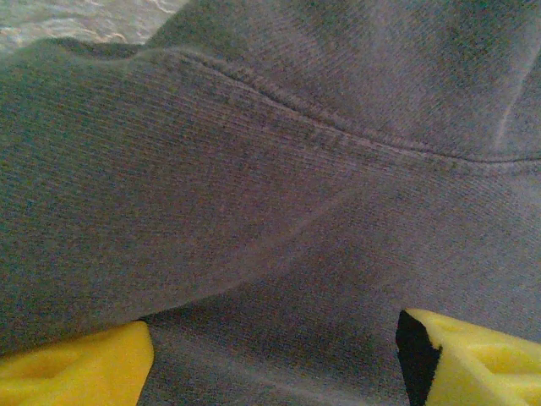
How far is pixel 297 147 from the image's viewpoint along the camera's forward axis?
9.6 cm

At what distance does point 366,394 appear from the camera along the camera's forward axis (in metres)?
0.11

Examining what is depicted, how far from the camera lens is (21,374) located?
6.6 cm

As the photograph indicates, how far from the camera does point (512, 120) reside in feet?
0.36

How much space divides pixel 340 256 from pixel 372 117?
0.04m

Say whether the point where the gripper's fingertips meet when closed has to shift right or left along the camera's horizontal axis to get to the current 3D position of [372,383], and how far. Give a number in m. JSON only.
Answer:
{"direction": "right", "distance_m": 0.035}

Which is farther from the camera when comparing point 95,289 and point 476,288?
point 476,288

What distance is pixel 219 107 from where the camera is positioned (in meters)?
0.09

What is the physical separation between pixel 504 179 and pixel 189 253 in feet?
0.35

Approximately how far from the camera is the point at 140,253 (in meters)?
0.09

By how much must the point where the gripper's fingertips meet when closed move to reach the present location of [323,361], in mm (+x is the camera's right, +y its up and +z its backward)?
(17, -17, -14)

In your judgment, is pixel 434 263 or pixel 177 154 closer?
pixel 177 154

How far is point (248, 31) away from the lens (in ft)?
0.29

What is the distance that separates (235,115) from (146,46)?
0.03 metres

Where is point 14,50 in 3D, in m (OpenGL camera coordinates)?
(-0.060, 0.037, -0.079)

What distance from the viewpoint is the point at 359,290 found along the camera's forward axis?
107 mm

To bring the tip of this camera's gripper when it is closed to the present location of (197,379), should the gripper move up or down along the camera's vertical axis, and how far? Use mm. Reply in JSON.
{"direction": "down", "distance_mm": 19}

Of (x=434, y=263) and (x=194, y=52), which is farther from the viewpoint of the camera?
(x=434, y=263)

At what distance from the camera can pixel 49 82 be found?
3.08 inches

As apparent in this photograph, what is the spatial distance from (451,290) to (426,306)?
0.01 metres

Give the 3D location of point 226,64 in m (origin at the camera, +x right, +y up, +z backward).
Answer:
(-0.010, 0.036, -0.086)

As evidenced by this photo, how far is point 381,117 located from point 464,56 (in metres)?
0.04

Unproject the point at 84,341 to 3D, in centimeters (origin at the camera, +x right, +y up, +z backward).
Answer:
(-4.2, -3.2, -7.6)

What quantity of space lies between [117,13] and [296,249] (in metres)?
0.08

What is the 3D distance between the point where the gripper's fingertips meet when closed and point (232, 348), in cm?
2.0
